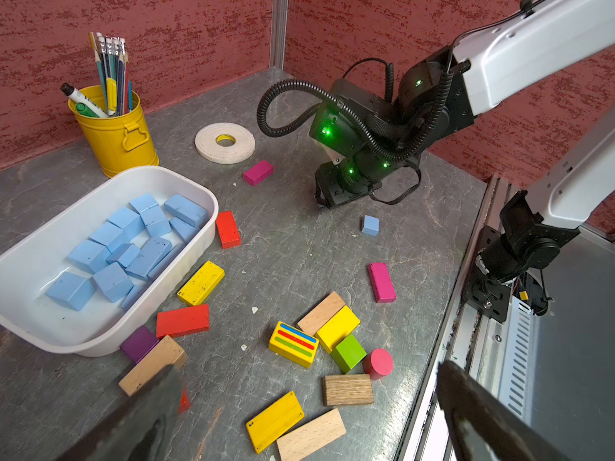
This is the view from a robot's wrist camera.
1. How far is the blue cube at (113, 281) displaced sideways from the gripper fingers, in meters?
The arm's lateral step to align the jaws with the blue cube at (113, 281) is 0.245 meters left.
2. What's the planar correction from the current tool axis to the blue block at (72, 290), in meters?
To line the gripper up with the blue block at (72, 290) in its own frame, it should move 0.284 meters left and 0.115 meters down.
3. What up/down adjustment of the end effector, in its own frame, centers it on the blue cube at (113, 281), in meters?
The up/down offset of the blue cube at (113, 281) from the tool axis, in the gripper's frame, is 0.114 meters down.
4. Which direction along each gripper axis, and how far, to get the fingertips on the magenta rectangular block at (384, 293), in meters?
The hand-frame displacement from the fingertips to the magenta rectangular block at (384, 293) is 0.118 meters right, 0.178 meters down and 0.252 meters forward.
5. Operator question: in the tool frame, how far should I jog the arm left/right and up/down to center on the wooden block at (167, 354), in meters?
The in-plane displacement from the gripper axis to the wooden block at (167, 354) amounts to 0.159 meters left and 0.162 meters down.
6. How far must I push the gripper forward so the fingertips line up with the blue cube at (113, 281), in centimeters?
The gripper's remaining advance to be level with the blue cube at (113, 281) is 20.0 centimeters.
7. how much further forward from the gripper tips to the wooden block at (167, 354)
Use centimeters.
The remaining forward travel before the fingers are even with the wooden block at (167, 354) is 13.8 centimeters.
